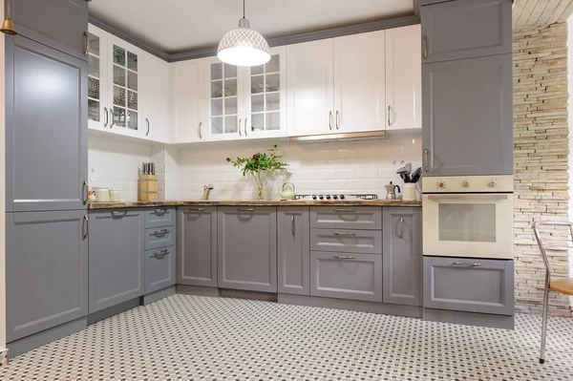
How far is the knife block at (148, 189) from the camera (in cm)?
412.9
